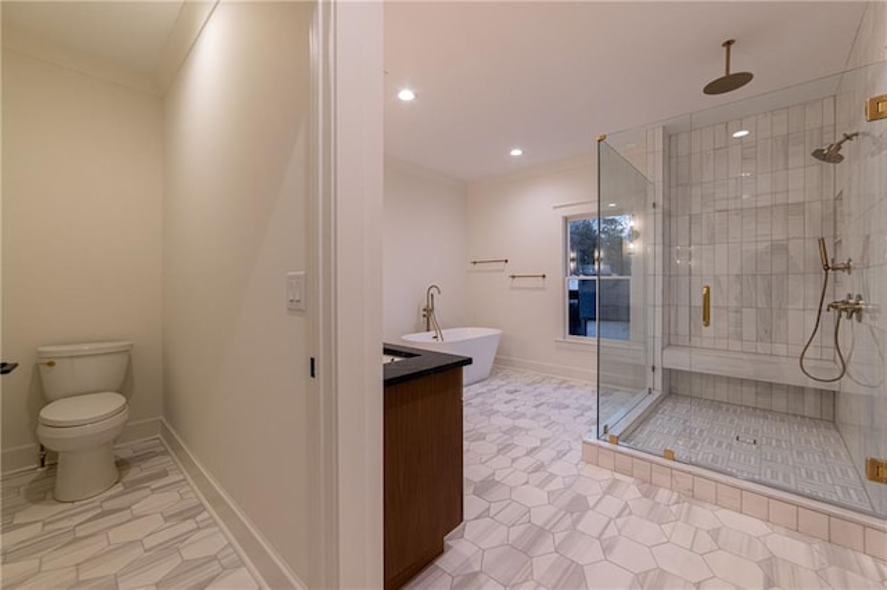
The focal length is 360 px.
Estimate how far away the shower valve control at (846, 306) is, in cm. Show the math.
Edge pixels: (827, 307), (864, 307)
Actual size ≈ 21.8 cm
Size in pixels = 864 - 827 = 37 px
Distance = focal length × actual size / size in pixels = 360 × 21.8 / 37 = 212.1 cm
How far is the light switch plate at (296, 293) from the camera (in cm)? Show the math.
Edge pixels: (295, 271), (295, 311)
Actual size ≈ 12.5 cm
Size in pixels = 311 - 271 = 40 px
Distance = focal length × actual size / size in pixels = 360 × 12.5 / 40 = 112.5 cm
